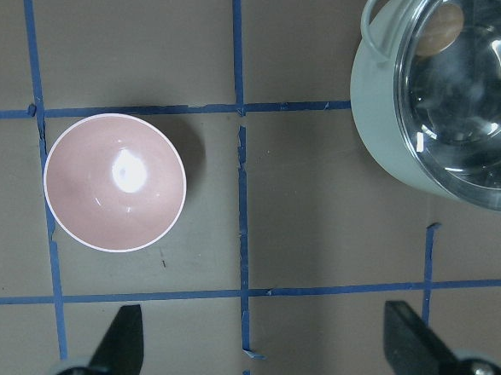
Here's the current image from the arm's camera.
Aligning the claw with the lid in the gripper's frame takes twenty-two centimetres right and fifteen centimetres up.
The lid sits forty-two centimetres from the camera.
